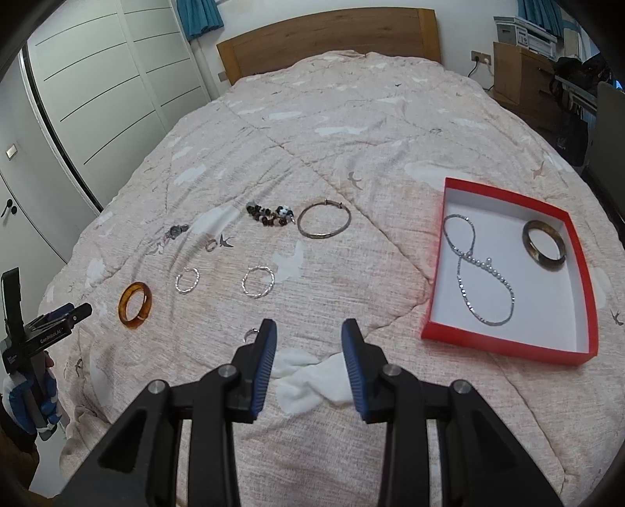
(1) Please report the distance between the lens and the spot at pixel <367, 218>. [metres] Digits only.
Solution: 0.291
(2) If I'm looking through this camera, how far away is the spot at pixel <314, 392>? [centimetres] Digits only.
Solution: 18.1
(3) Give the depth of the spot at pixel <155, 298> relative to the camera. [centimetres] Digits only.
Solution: 29.5
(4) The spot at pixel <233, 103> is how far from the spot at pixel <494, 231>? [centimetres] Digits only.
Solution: 120.6
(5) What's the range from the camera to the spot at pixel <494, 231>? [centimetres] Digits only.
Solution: 23.6
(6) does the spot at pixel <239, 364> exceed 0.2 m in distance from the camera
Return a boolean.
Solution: False
